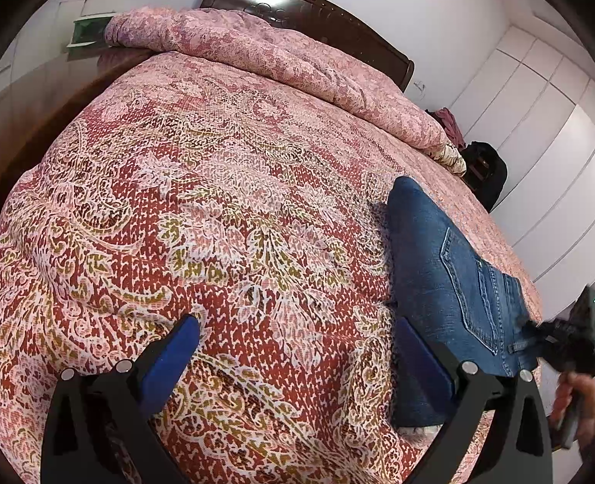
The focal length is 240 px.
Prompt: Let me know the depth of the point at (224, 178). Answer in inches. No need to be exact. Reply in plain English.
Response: The distance between the lens and the point at (224, 178) is 7 in.

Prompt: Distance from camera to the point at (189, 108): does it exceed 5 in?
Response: yes

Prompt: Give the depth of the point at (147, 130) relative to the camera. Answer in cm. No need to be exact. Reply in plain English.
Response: The camera sees the point at (147, 130) at a depth of 17 cm.

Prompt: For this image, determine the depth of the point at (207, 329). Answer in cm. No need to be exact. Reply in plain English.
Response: The distance from the camera to the point at (207, 329) is 10 cm.

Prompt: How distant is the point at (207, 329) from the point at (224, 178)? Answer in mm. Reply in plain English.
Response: The actual distance between the point at (224, 178) and the point at (207, 329) is close to 126 mm.

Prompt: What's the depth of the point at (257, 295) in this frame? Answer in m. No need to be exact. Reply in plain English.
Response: Looking through the camera, the point at (257, 295) is about 0.13 m away.

